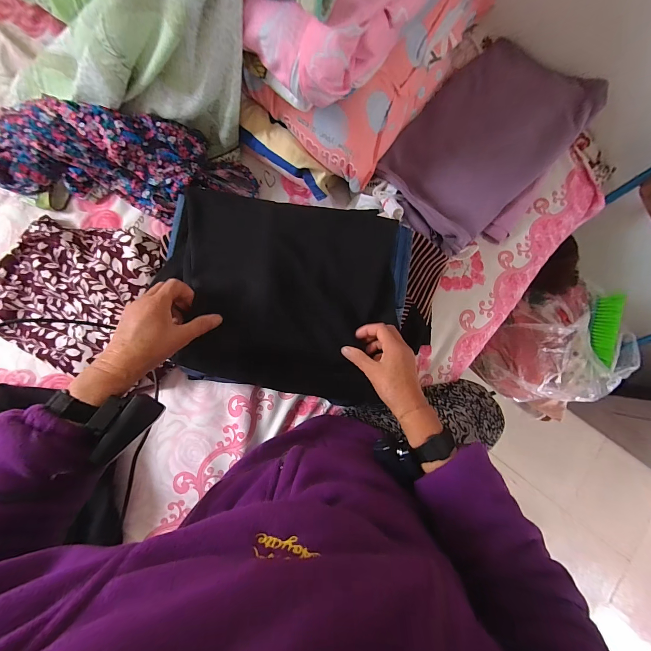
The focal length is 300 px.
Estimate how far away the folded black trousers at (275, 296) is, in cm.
43.0
